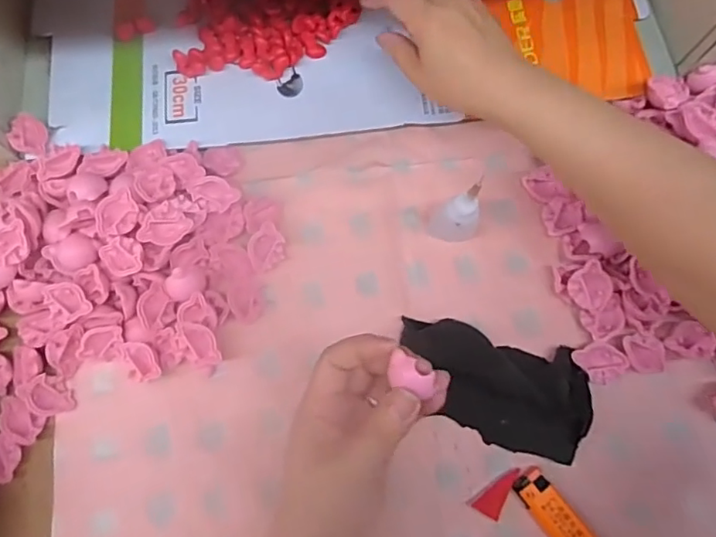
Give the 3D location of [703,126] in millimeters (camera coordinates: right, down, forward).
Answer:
(246, -104, 408)

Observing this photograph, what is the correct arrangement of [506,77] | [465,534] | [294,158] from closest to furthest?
[506,77] < [465,534] < [294,158]

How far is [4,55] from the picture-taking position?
40.5 centimetres

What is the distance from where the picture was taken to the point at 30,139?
1.331 feet

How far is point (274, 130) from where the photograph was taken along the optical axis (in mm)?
442

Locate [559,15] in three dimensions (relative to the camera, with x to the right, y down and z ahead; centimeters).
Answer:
(17.2, -21.9, 47.2)

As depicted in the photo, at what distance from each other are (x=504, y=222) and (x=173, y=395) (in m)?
0.279

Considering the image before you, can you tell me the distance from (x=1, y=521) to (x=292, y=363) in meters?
0.222

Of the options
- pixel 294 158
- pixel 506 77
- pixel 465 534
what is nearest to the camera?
pixel 506 77

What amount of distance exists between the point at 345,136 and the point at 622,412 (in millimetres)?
292

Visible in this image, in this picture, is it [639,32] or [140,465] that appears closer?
[140,465]

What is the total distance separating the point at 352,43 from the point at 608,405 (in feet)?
1.133

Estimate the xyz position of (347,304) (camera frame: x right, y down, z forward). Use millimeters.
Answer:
(-9, 26, 416)

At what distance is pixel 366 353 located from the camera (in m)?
0.313

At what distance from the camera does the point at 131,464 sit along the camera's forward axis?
1.248 feet

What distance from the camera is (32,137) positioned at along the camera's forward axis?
40.6 centimetres

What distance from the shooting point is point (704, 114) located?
415 millimetres

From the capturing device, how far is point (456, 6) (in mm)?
355

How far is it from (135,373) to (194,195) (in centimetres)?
13.5

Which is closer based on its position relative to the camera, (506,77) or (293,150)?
(506,77)

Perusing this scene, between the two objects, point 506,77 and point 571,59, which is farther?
point 571,59

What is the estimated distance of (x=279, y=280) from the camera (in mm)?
420

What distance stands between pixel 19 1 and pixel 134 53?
0.106 meters
